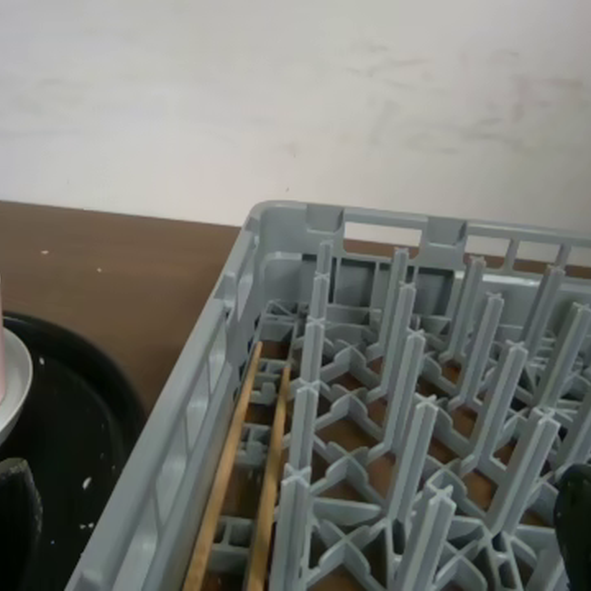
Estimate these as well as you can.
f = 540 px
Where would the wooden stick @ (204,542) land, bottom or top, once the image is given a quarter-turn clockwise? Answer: top
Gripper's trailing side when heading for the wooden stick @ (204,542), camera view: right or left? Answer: right
